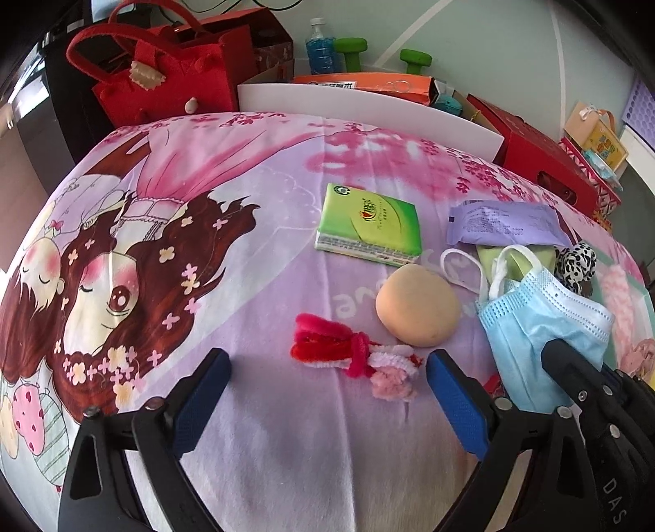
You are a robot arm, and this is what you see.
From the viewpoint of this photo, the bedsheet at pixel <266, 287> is 13.8 cm away.
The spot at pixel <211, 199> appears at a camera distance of 17.4 cm.
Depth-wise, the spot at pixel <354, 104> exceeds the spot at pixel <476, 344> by 14.7 cm.
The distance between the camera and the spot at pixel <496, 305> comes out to 11.7 cm.
